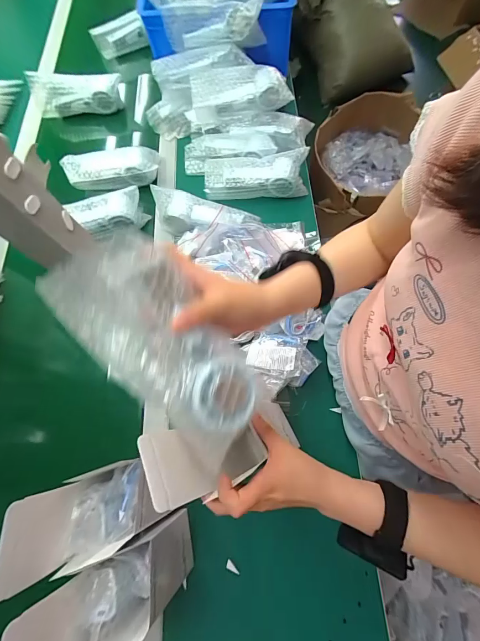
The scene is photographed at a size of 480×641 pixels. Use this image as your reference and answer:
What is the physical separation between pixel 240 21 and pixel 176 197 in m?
0.382

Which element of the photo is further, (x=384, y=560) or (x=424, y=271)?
(x=384, y=560)

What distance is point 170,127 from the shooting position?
72.5 centimetres

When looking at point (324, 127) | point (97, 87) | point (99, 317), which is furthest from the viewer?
point (324, 127)

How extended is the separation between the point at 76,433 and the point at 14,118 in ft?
2.726

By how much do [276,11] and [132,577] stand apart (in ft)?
3.192

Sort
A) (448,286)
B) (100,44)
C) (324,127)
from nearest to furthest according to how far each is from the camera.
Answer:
(448,286), (100,44), (324,127)

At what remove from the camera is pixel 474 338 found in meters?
0.194

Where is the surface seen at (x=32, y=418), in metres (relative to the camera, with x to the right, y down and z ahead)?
(-0.463, 0.216, 0.759)

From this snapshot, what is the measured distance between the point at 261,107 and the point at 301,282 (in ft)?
1.726

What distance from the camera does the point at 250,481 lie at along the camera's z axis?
31.8 cm

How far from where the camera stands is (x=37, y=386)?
2.501ft

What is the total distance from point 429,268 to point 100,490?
1.275ft

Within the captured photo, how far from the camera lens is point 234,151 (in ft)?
2.115

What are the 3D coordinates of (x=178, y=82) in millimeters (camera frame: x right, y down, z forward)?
(-131, -524, 653)

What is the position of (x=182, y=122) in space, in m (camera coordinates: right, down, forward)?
(-0.131, -0.468, 0.704)

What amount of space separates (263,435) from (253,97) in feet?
2.168

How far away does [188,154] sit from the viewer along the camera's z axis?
0.675 metres

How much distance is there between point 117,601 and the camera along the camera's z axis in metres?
0.347

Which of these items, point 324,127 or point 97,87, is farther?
point 324,127

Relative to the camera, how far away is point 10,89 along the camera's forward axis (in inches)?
30.05

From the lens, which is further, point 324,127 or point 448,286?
point 324,127

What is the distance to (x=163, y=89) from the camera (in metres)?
0.672
